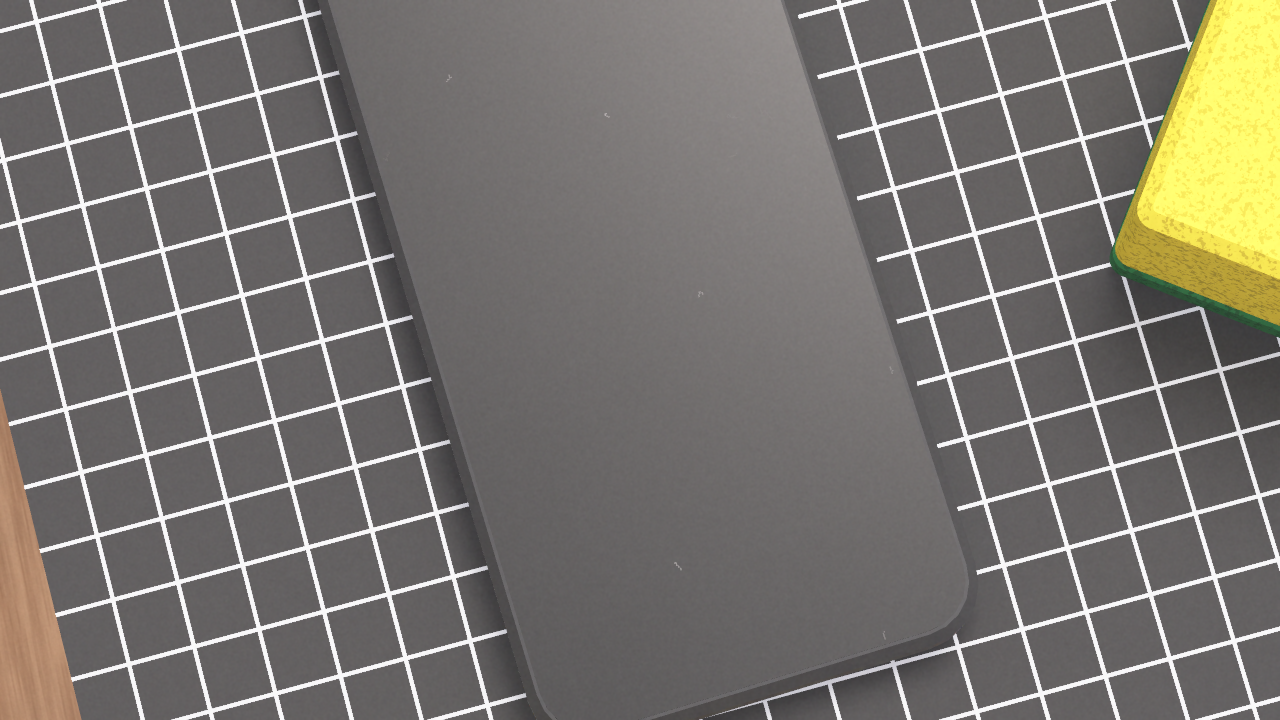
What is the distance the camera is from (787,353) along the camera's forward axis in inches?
22.44

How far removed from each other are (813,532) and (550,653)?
4.2 centimetres

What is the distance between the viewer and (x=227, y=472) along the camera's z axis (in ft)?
1.886

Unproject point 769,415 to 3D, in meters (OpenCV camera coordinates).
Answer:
(0.019, 0.008, 0.568)

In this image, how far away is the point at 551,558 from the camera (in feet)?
1.852

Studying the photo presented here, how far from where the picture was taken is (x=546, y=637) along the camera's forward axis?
0.562 meters

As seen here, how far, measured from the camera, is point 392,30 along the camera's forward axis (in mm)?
579

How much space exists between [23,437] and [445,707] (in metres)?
0.075

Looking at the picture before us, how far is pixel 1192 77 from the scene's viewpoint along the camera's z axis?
0.551 meters

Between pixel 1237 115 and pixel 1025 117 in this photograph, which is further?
pixel 1025 117

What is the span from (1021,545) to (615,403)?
6.4 centimetres

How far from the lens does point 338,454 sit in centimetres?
57.6

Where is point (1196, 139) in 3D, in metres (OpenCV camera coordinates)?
(0.079, -0.031, 0.548)

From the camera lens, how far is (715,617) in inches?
22.16

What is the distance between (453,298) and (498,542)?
0.037 metres

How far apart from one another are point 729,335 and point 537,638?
0.174 ft

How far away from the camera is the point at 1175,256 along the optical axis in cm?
55.7

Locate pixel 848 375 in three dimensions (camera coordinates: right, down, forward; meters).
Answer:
(0.031, 0.002, 0.569)
